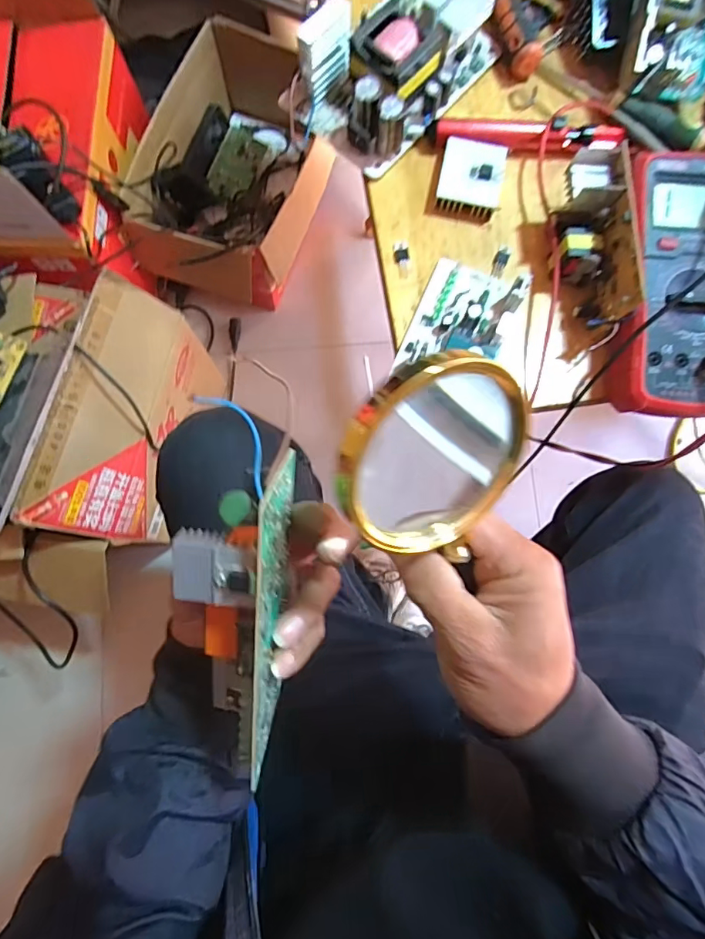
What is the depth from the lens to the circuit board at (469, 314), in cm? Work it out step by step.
Edge pixels: (392, 369), (527, 274)
Actual size across the line of sight ≈ 12.3 cm
Size in pixels = √((527 − 392)² + (369 − 274)²) = 165 px
Focal length ≈ 490 px
Distance = focal length × actual size / size in pixels = 490 × 12.3 / 165 = 36.5 cm
